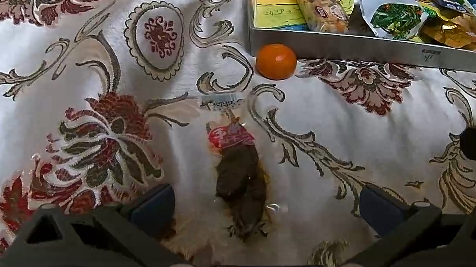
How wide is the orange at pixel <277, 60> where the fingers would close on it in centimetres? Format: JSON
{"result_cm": 3.4}

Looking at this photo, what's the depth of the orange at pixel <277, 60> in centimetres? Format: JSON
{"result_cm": 23.4}

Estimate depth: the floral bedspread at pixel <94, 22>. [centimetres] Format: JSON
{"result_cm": 20.2}

